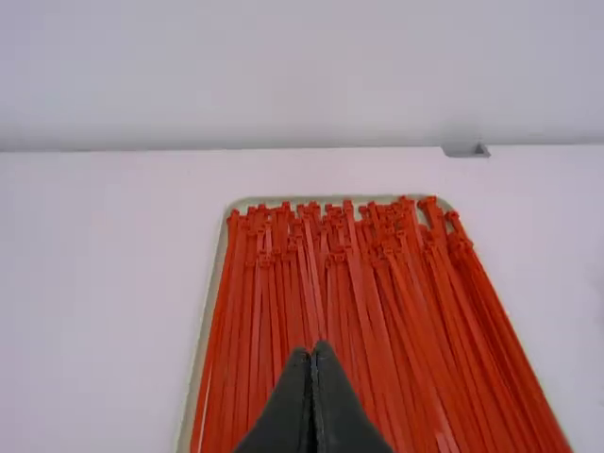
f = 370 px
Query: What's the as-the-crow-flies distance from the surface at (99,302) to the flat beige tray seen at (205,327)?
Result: About 10.7cm.
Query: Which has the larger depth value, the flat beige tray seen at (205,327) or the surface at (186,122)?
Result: The surface at (186,122).
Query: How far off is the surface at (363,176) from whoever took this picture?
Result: About 48.5cm.
